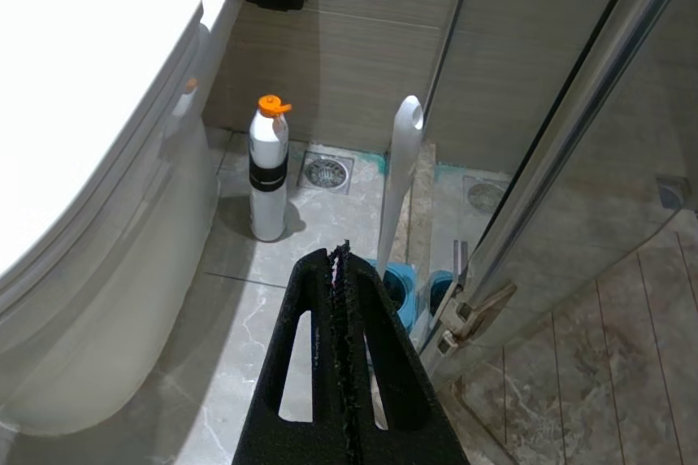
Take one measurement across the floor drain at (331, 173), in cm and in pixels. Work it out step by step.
Actual size ≈ 8.3 cm
Edges: (305, 173), (348, 173)
Apparent size = 348 − 305 = 43 px
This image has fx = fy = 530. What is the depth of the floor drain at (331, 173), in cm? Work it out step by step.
Depth = focal length × actual size / apparent size = 530 × 8.3 / 43 = 102.3 cm
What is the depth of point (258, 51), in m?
0.916
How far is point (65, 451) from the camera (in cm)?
69.9
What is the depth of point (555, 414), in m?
0.715
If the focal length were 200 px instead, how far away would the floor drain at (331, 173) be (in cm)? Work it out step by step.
Depth = focal length × actual size / apparent size = 200 × 8.3 / 43 = 38.6 cm
